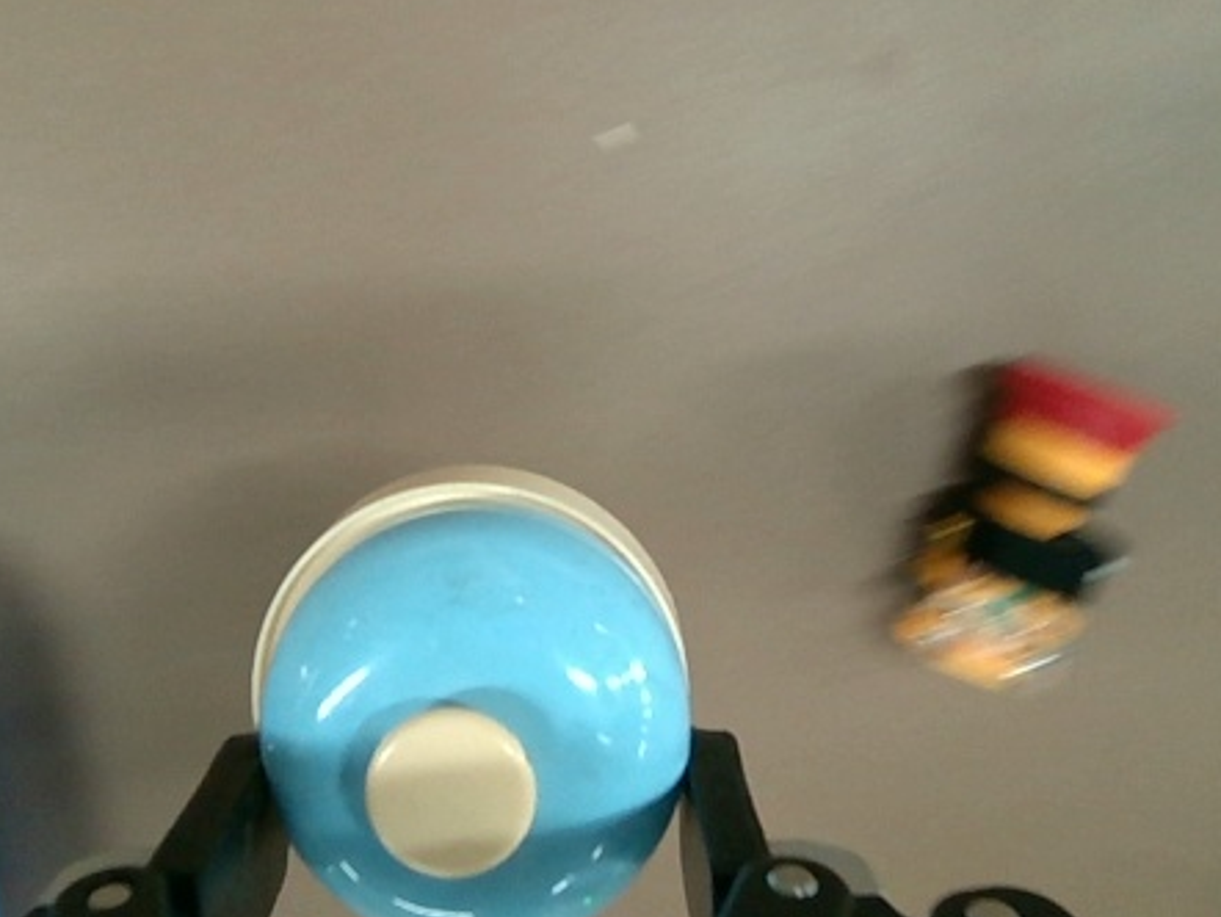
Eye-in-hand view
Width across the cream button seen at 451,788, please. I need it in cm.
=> Approx. 2.0 cm.
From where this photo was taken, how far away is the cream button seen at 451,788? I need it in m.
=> Approx. 0.125 m.
